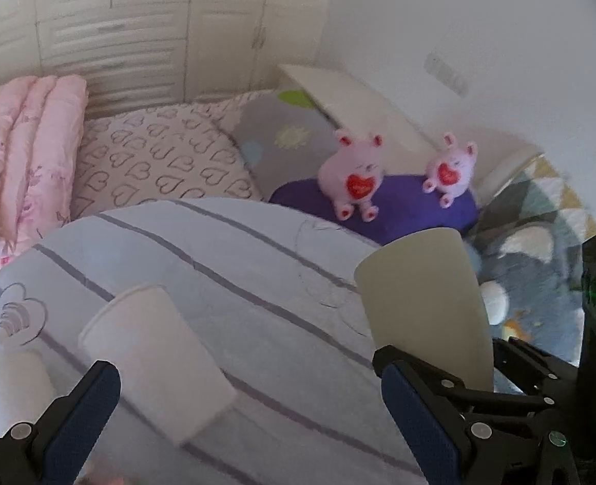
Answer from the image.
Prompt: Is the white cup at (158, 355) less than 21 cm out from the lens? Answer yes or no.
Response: Yes

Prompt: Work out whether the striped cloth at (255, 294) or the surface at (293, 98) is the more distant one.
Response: surface at (293, 98)

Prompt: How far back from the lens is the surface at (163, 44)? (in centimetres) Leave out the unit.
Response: 130.9

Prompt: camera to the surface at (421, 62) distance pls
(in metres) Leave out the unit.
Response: 1.102

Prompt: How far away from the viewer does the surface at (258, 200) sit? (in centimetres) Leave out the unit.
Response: 97.3

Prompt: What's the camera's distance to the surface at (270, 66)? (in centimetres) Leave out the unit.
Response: 167.4

